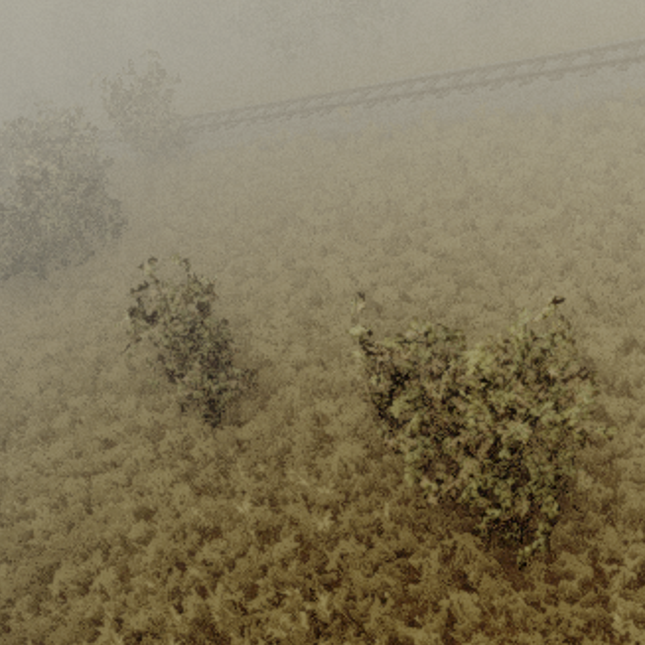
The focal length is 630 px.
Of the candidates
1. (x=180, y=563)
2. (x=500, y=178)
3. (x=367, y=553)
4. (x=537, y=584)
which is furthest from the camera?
(x=500, y=178)

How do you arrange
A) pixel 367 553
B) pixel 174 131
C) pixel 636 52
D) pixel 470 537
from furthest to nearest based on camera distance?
pixel 174 131 → pixel 636 52 → pixel 367 553 → pixel 470 537

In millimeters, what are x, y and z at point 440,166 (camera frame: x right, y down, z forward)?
(3791, -4720, 20747)

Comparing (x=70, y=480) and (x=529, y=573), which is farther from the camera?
(x=70, y=480)

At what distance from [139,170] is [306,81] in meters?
9.70

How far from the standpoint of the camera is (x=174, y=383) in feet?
44.6

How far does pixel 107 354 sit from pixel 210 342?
6354 mm

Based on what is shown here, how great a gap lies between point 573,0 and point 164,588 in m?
30.9

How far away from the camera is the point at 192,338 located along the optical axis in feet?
42.2

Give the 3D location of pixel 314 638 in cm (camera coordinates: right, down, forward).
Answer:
(-11, 443, 826)

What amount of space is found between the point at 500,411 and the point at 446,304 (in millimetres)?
8009

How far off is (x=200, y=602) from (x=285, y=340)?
708cm

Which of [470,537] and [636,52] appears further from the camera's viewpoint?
[636,52]

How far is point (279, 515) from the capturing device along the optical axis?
34.9ft

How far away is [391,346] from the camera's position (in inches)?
302

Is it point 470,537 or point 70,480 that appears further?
point 70,480

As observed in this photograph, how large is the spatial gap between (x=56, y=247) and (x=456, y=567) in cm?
2004

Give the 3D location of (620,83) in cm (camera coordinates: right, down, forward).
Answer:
(938, -727, 2069)

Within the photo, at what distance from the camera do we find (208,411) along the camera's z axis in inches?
552

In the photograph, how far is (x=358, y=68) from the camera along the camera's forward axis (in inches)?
1292

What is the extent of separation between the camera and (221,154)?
94.3ft
